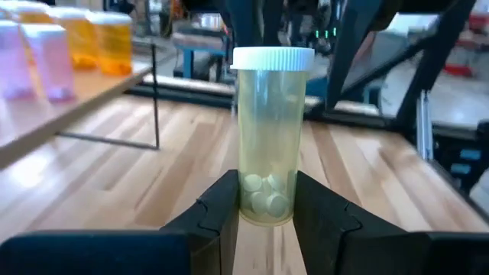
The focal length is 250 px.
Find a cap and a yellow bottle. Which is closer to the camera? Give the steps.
Cap: pixel (258, 58), depth ≈ 7.6 cm
Yellow bottle: pixel (111, 23), depth ≈ 27.6 cm
Comparison: 7.6 < 27.6
Answer: cap
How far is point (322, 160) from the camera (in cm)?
46.4
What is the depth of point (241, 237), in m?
0.292
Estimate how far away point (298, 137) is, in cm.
8.9
